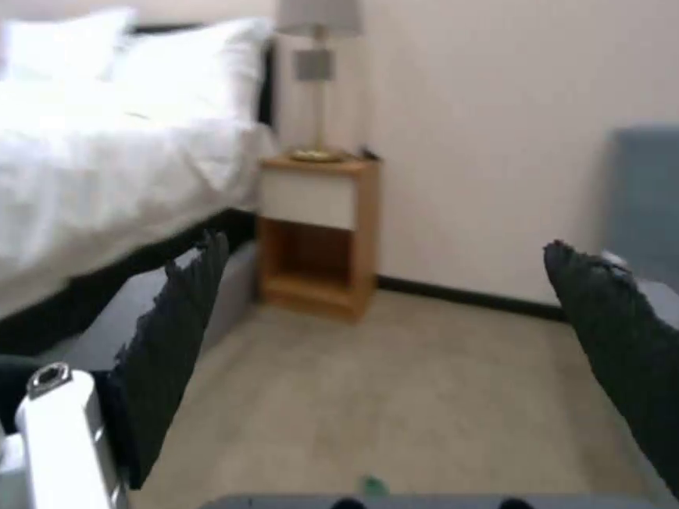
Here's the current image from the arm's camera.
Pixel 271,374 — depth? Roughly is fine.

Around 114 cm.

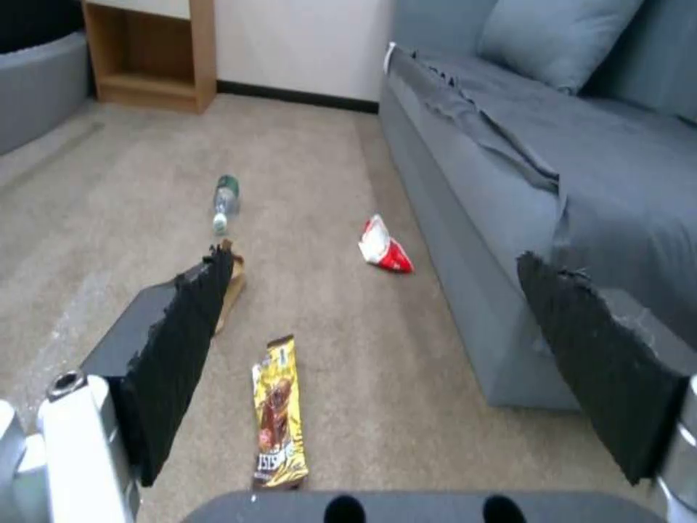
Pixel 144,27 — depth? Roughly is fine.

Around 154 cm.

